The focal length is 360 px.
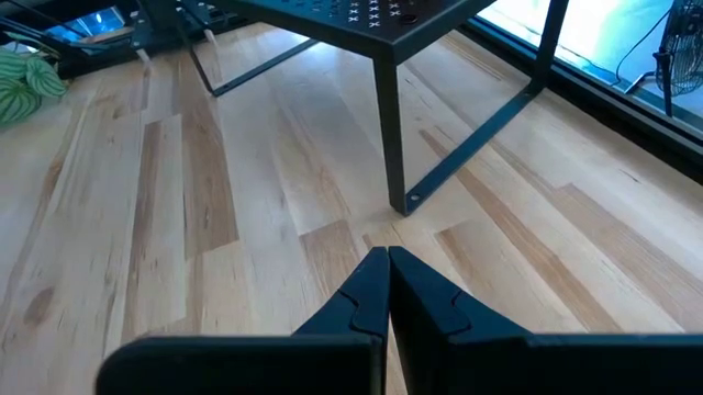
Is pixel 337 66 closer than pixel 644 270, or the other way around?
pixel 644 270

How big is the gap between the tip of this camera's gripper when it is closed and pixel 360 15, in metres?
0.147

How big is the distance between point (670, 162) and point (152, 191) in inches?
17.17

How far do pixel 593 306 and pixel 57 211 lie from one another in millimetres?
448

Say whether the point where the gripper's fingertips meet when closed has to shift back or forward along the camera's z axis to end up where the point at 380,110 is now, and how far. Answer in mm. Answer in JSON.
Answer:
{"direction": "forward", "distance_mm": 97}

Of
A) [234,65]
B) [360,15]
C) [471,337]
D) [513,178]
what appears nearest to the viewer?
[471,337]

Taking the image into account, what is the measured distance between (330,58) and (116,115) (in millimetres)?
282

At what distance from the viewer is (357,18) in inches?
7.60

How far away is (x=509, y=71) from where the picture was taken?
38.3 cm

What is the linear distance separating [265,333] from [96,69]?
1.867 ft

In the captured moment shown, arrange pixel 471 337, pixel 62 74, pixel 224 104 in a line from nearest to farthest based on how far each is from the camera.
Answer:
1. pixel 471 337
2. pixel 224 104
3. pixel 62 74

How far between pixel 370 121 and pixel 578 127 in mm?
187

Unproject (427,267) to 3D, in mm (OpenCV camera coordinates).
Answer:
(17, 17, 89)

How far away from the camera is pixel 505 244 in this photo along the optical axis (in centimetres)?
24.2

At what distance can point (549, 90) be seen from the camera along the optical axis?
349 mm

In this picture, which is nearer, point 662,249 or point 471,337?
point 471,337

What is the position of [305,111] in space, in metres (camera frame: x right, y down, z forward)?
(-0.058, -0.095, 0.391)

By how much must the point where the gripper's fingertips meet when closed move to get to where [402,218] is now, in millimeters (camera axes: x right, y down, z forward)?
(22, -3, 161)

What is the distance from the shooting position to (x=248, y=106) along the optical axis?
0.417 m

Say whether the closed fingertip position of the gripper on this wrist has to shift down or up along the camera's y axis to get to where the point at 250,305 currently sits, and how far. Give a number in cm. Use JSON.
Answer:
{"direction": "down", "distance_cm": 5.4}

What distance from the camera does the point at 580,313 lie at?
8.02 inches

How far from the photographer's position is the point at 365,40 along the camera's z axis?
0.179 m

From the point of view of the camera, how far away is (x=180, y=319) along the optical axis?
0.788 feet

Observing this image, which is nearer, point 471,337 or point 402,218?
point 471,337

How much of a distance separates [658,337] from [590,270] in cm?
21.9

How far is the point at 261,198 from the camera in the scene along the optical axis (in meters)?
0.309

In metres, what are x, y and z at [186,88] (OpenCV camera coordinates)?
(-0.231, -0.147, 0.474)
